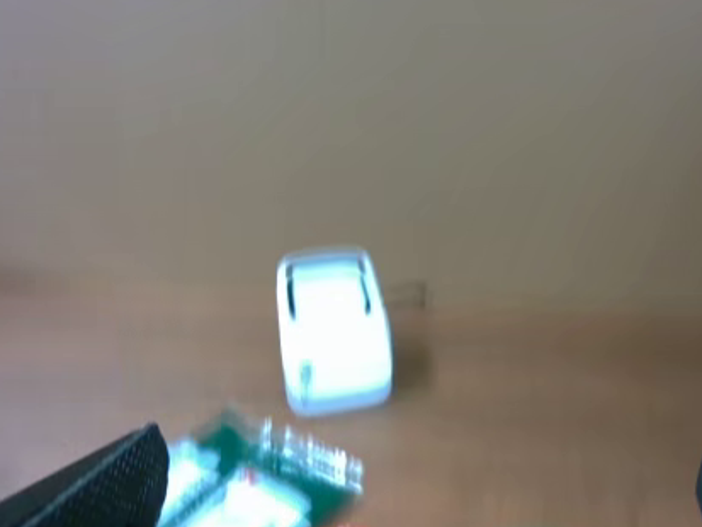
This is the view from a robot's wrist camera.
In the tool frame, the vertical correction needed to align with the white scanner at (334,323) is 17.1 cm down.
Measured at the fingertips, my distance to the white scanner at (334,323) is 37.4 cm.
